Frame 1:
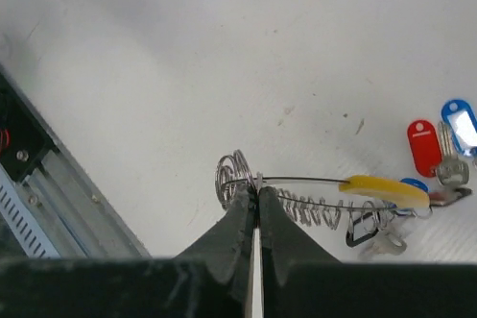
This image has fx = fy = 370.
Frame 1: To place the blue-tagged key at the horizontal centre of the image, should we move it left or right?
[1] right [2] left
[2]
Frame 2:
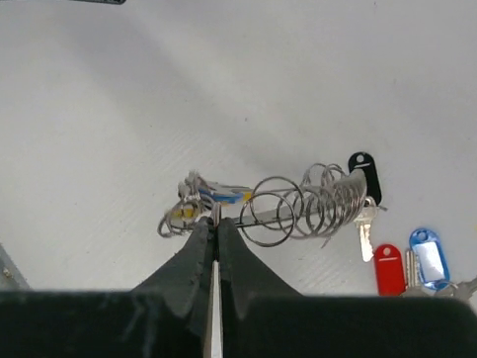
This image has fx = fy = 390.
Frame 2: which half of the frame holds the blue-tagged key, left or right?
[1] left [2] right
[2]
